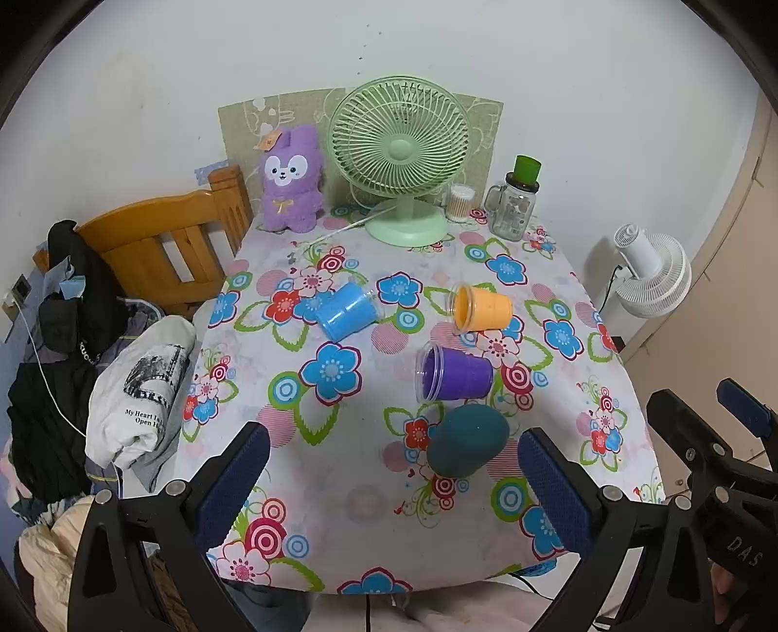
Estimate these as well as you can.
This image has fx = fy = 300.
With pixel x growing to the right, is the x of the orange cup at (482,309) minus the x of the purple plush toy positive or negative? positive
If the orange cup at (482,309) were nudged slightly to the right from the camera's view, would the orange cup at (482,309) and the blue cup at (348,311) end up closer together or further apart? further apart
If a visual-servo error is the dark teal cup at (467,440)'s pixel position minus the blue cup at (348,311)'s, does the x part of that error point right or left? right
In a photo editor, should I drag the purple plush toy right or left to bring it horizontally closer to the purple cup at (455,373)? right
Were the photo printed and hung upside down on a wall, which of the orange cup at (482,309) or the purple plush toy would be seen nearer the ceiling? the orange cup
